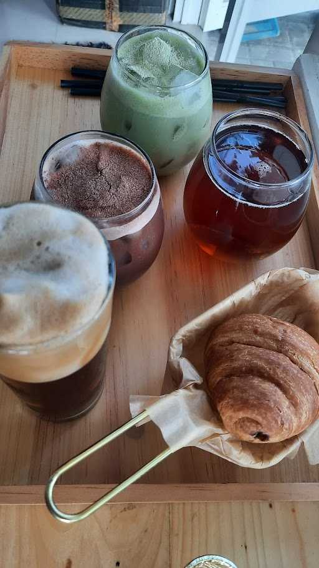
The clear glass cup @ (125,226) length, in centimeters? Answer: 10.1
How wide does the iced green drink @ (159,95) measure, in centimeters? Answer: 8.1
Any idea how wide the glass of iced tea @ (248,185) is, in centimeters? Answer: 8.3
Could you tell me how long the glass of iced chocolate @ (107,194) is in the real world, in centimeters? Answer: 10.0
